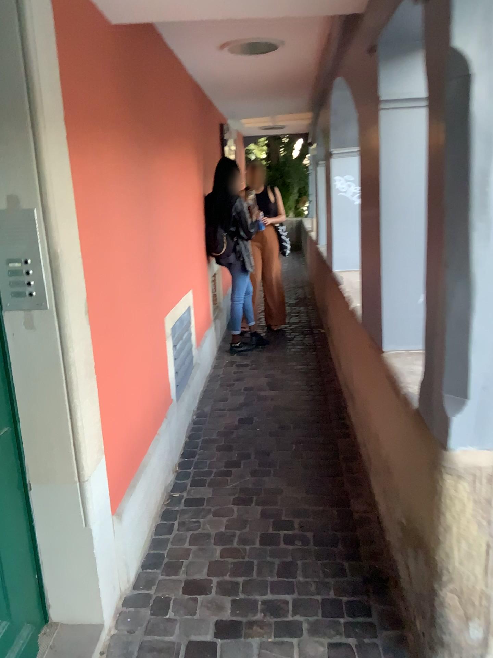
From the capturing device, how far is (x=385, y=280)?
229 cm

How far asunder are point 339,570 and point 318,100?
12.5 feet

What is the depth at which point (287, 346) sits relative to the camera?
4734 mm

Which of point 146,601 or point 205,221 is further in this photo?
point 205,221

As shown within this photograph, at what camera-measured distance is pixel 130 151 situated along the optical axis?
2.16 meters

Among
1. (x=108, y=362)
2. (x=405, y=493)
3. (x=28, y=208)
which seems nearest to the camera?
(x=28, y=208)

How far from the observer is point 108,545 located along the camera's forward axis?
1.77 meters

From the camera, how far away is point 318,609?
1.84 metres

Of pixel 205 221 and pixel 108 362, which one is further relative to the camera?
pixel 205 221

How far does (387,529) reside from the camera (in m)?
2.12

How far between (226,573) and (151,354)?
0.96 meters

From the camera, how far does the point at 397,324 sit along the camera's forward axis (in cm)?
219

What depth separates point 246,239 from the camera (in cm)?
455

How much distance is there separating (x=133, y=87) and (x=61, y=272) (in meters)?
1.08

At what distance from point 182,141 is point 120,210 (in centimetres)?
144

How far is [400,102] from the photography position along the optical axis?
1.96 meters

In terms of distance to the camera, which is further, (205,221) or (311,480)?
(205,221)

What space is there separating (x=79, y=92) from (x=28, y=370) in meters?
0.84

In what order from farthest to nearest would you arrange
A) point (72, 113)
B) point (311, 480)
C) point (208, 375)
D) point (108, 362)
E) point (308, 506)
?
point (208, 375)
point (311, 480)
point (308, 506)
point (108, 362)
point (72, 113)

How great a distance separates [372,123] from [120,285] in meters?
1.13

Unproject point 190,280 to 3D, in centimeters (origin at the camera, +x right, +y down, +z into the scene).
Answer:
(-36, -27, 352)

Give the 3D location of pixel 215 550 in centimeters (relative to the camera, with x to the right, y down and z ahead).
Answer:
(-12, 90, 216)

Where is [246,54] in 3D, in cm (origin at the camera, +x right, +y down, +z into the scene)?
(1, -167, 341)
